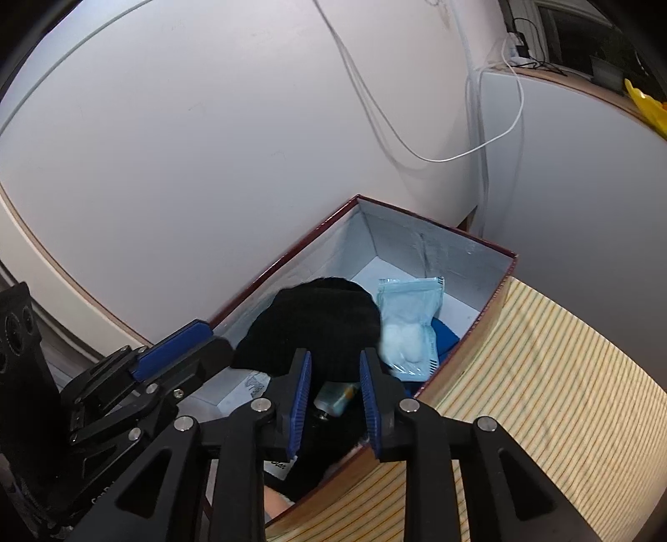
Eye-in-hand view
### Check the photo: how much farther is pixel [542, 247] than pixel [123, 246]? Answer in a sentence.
The distance from the camera to pixel [542, 247] minus the distance to pixel [123, 246] comes out to 26.8 centimeters.

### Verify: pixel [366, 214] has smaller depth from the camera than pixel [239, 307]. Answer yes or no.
No.

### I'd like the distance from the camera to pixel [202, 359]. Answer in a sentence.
Pixel [202, 359] has a depth from the camera of 11.2 centimeters.

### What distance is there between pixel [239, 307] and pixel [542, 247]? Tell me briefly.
Straight-line distance, pixel [239, 307] to pixel [542, 247]: 58.7 centimeters.

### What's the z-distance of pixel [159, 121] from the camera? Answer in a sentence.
The camera's distance to pixel [159, 121] comes out to 12.9 centimeters.

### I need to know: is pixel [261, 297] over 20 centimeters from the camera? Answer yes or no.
Yes.

